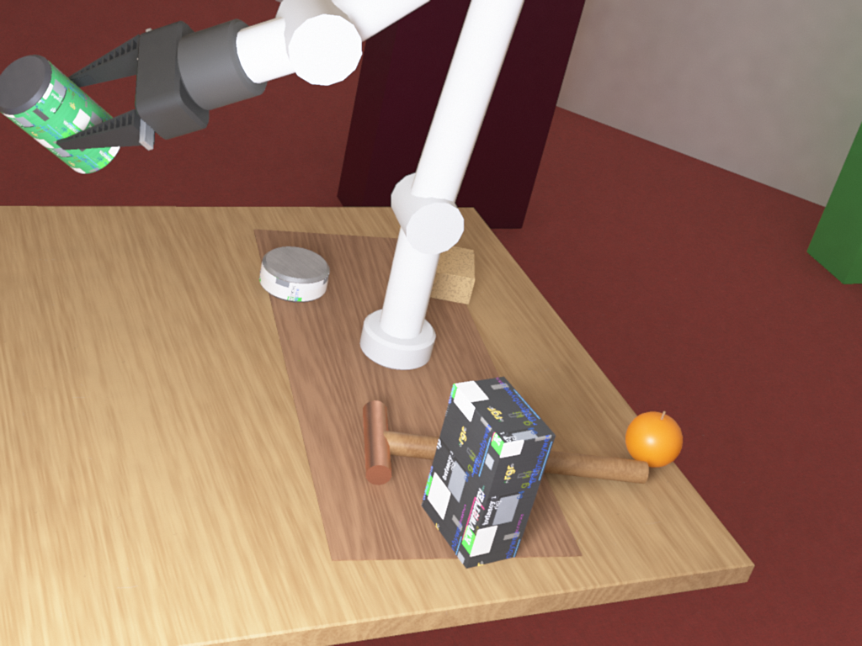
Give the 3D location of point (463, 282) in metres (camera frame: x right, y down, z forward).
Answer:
(0.042, -0.053, 1.601)

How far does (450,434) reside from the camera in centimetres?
119.5

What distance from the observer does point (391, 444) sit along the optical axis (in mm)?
1305

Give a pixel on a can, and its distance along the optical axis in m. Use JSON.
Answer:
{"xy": [52, 110], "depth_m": 1.170}

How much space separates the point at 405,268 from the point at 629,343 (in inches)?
66.66

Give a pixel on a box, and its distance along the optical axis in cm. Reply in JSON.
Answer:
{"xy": [486, 470], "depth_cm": 114.5}

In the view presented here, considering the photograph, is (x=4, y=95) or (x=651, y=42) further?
(x=651, y=42)

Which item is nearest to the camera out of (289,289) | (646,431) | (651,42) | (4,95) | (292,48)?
(292,48)

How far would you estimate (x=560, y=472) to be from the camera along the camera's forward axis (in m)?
1.342

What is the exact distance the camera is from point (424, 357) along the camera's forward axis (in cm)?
146.5

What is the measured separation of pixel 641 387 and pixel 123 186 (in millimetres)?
1395

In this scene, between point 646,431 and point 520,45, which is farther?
point 520,45

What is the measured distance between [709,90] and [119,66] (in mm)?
3088

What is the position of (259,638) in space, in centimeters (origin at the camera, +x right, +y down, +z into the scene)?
(-14.9, 27.4, 107.8)

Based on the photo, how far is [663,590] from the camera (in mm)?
1263

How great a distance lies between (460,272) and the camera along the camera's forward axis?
160.4cm

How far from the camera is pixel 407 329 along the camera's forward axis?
144.7 centimetres

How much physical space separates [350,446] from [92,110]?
433mm

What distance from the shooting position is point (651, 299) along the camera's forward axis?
323.1 centimetres
